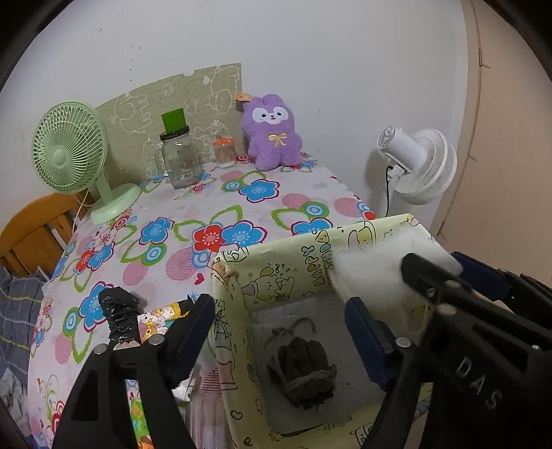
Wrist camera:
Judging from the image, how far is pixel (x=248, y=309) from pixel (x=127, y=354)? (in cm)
15.0 centimeters.
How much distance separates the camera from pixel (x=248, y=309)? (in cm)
20.6 centimeters.
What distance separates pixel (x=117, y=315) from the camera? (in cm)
18.6 centimeters.
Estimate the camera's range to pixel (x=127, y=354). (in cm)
6.1 centimeters.
